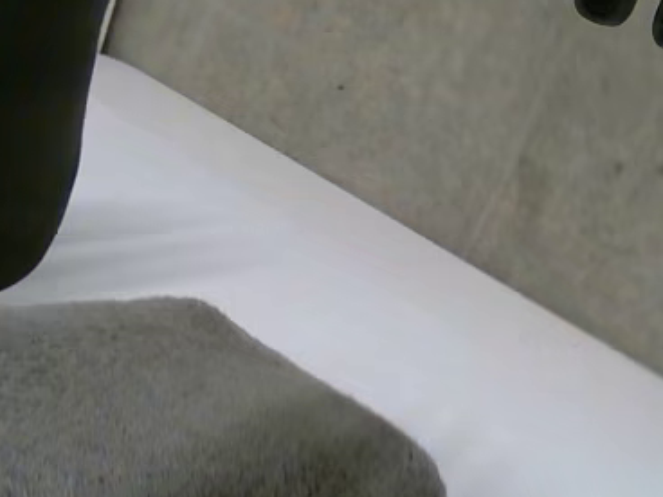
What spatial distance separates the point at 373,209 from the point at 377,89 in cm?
12.9

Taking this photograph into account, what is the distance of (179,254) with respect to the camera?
21.52 inches

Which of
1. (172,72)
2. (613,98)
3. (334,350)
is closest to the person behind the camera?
(334,350)

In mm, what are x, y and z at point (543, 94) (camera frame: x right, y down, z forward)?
(202, -147, 654)

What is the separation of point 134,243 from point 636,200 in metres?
0.43

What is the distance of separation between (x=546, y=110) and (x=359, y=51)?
218 mm

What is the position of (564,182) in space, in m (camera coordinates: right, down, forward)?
(0.221, -0.062, 0.654)

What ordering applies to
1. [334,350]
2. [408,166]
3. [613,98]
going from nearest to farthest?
[334,350], [613,98], [408,166]

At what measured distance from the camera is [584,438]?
503 millimetres

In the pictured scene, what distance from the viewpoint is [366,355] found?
0.51 m

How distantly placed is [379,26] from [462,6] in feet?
0.31

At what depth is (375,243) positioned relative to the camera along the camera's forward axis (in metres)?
0.68

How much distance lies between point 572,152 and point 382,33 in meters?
0.24

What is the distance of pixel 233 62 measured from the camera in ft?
2.79

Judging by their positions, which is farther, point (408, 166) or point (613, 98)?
point (408, 166)

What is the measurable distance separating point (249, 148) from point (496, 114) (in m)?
0.28

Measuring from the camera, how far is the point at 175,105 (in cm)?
84.8

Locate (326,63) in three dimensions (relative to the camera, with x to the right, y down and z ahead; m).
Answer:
(-0.004, -0.205, 0.780)

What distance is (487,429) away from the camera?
18.91 inches

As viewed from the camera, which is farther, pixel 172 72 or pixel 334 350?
pixel 172 72

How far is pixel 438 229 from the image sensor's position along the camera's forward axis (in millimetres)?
730

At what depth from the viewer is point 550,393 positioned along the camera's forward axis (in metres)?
0.54

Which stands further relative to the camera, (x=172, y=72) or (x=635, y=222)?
(x=172, y=72)
